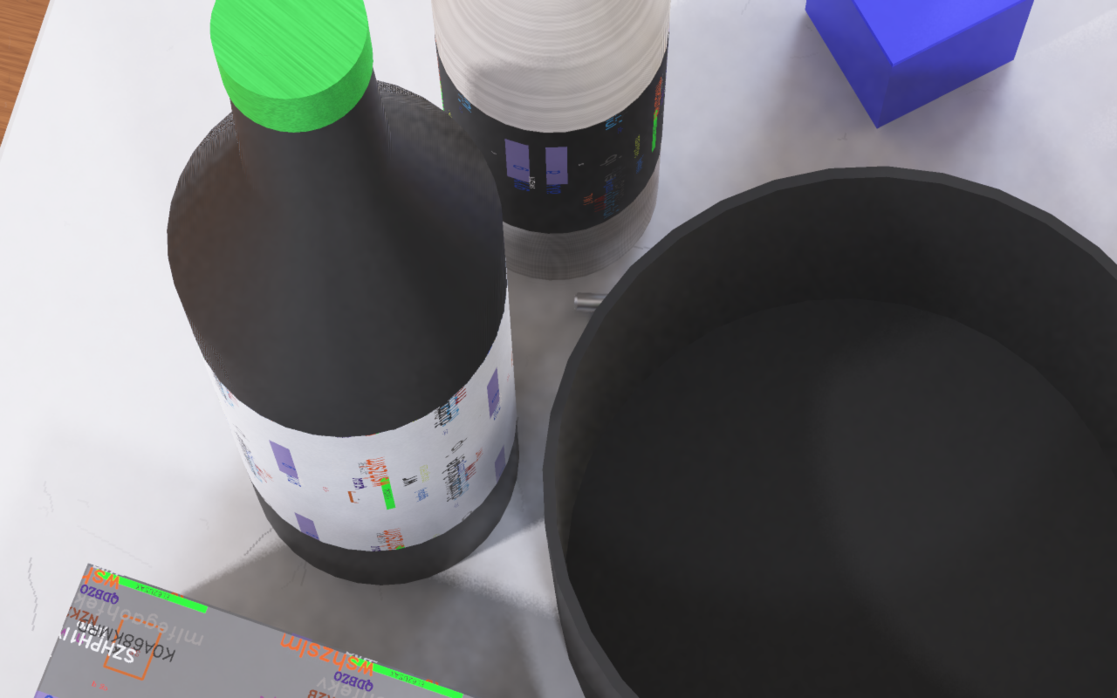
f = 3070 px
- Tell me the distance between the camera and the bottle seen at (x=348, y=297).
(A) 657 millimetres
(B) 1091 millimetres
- (A) 657 millimetres
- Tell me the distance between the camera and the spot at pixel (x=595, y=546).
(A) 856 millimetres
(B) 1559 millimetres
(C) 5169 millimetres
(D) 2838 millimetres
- (A) 856 millimetres
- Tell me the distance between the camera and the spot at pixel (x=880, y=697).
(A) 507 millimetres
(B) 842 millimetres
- (B) 842 millimetres
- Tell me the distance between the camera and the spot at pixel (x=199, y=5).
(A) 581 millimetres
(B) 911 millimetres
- (B) 911 millimetres
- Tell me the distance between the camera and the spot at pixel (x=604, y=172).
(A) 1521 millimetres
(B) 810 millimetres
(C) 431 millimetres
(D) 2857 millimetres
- (B) 810 millimetres
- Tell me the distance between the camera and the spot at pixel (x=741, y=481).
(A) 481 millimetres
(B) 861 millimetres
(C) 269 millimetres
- (B) 861 millimetres
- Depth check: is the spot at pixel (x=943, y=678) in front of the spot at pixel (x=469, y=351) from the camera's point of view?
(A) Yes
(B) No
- (B) No
